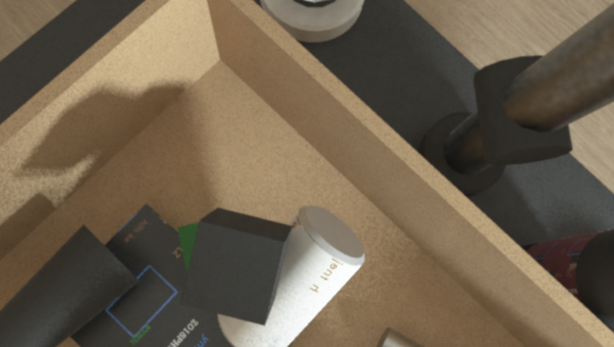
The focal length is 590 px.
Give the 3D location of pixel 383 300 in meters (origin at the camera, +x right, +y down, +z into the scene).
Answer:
(0.072, 0.120, 0.562)

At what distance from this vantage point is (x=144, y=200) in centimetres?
56.7

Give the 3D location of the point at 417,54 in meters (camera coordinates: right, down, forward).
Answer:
(0.116, -0.125, 0.616)

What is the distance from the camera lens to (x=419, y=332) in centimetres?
55.8

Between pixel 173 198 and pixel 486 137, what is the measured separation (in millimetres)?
298

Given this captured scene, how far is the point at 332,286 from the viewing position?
1.503 ft

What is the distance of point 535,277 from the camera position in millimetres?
406

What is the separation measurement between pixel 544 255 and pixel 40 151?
0.411m

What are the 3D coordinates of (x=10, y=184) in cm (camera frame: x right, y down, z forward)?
(-22.5, 0.9, 45.5)

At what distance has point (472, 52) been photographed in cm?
155.0

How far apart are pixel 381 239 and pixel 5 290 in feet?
1.146

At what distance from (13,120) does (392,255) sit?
34.7cm

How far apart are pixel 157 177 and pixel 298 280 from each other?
0.654ft

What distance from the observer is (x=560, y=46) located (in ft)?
1.153

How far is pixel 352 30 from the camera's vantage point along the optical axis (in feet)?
2.026

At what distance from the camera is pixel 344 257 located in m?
0.446

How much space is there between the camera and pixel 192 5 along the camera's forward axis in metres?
0.464
